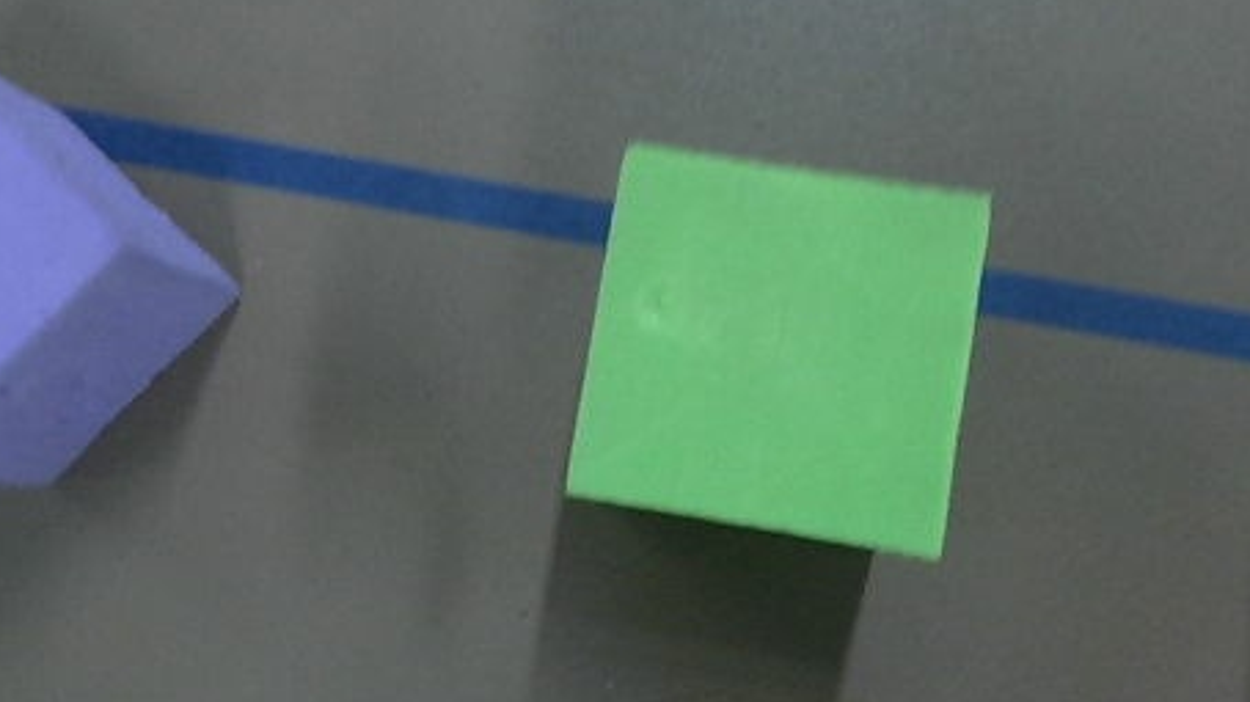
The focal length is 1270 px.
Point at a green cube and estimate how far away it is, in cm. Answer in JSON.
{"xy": [777, 367], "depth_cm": 20.3}
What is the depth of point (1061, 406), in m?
0.258
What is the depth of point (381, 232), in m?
0.272
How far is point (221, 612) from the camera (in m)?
0.269
